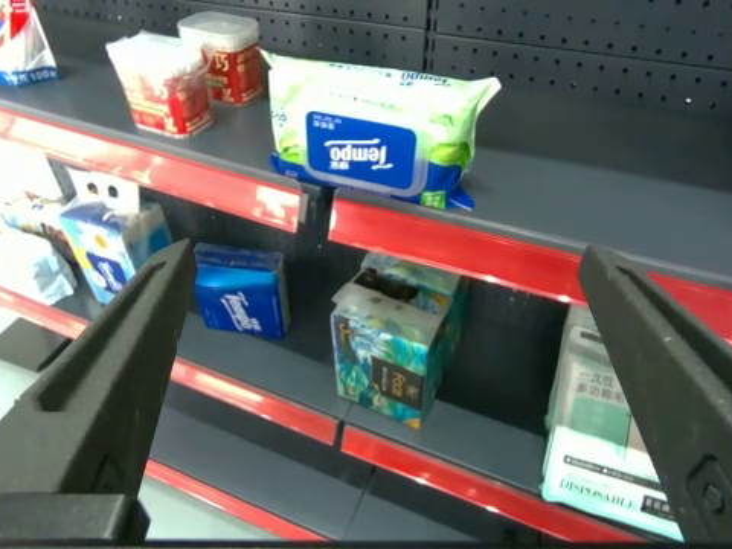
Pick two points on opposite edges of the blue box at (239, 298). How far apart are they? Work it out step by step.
Physical span ≈ 12.9 cm
Edge pixels: (236, 330), (246, 250)
Span in the image = √((246 − 236)² + (330 − 250)²) = 81 px
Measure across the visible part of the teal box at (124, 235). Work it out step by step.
Physical span ≈ 14.2 cm
Edge pixels: (78, 260), (162, 216)
Span in the image = √((162 − 78)² + (260 − 216)²) = 95 px
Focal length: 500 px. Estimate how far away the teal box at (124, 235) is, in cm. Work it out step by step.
Depth = focal length × physical span ÷ span in the image = 500 × 14.2 ÷ 95 = 74.7 cm
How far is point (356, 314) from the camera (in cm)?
60.2
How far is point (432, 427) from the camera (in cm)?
69.4
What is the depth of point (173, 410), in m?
1.030
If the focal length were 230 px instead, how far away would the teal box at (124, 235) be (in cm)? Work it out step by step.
Depth = focal length × physical span ÷ span in the image = 230 × 14.2 ÷ 95 = 34.4 cm
